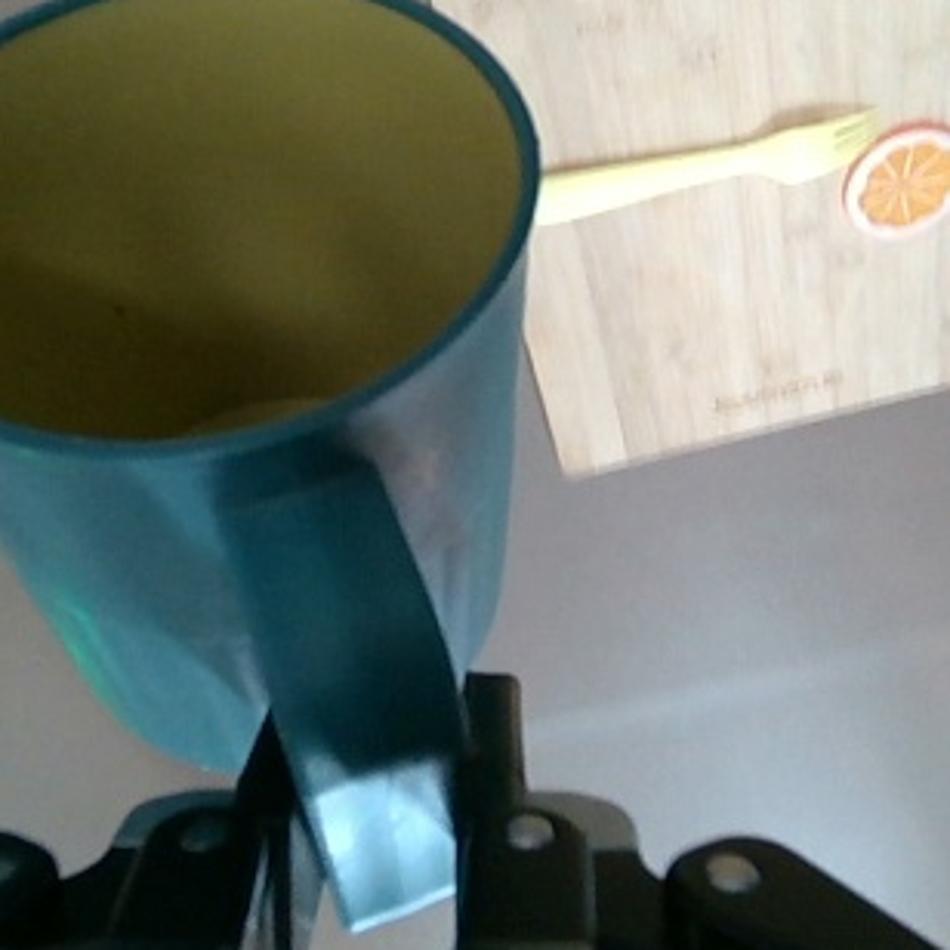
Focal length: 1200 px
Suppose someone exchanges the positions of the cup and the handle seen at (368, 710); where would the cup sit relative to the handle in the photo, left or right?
Right.
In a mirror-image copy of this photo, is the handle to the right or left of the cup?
Left.
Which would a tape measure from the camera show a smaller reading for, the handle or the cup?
The handle.
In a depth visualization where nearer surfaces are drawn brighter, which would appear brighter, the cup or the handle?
The handle.
